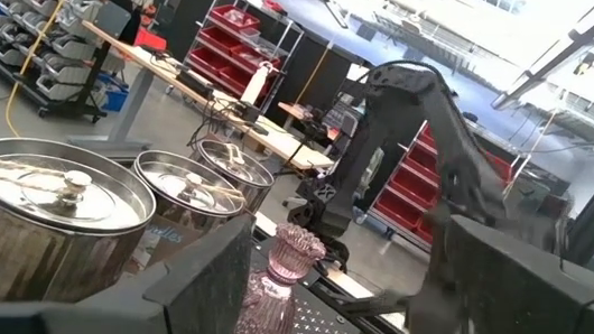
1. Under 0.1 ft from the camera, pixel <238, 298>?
No
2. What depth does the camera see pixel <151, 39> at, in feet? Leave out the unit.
7.9
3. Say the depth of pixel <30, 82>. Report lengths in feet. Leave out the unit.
8.2
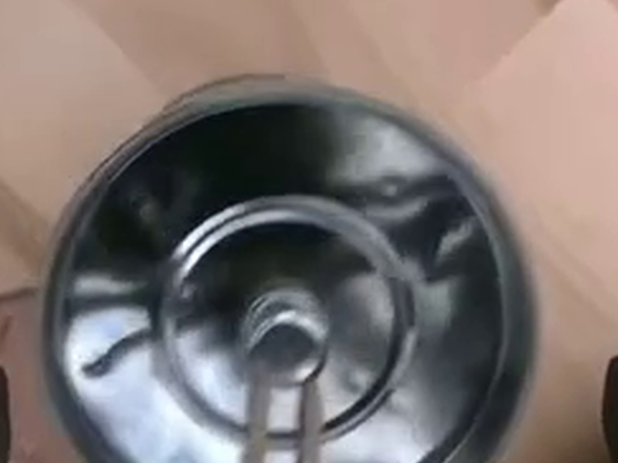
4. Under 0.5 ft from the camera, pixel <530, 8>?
No
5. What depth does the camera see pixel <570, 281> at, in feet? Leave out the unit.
0.7
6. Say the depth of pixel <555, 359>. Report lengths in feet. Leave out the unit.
0.7
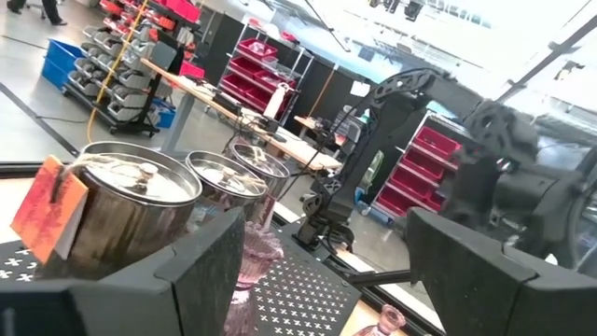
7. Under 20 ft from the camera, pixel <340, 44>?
Yes
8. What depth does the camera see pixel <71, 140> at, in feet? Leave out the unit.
7.0
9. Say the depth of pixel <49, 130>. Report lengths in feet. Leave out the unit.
6.9
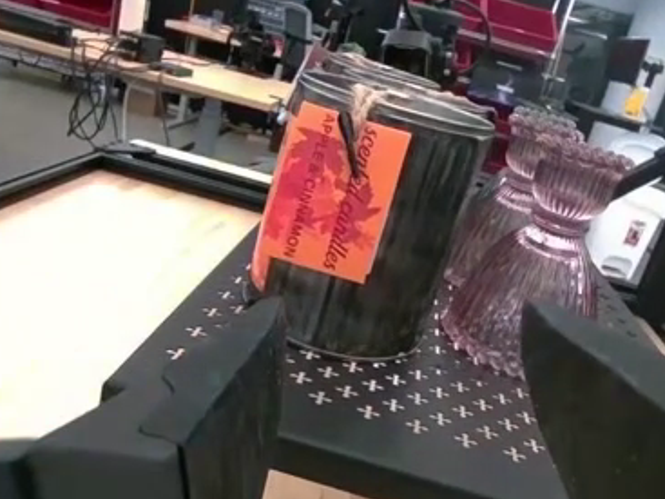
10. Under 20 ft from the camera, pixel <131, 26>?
Yes
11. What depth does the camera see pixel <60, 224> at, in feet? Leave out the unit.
2.0
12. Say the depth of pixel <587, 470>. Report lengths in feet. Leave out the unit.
0.3
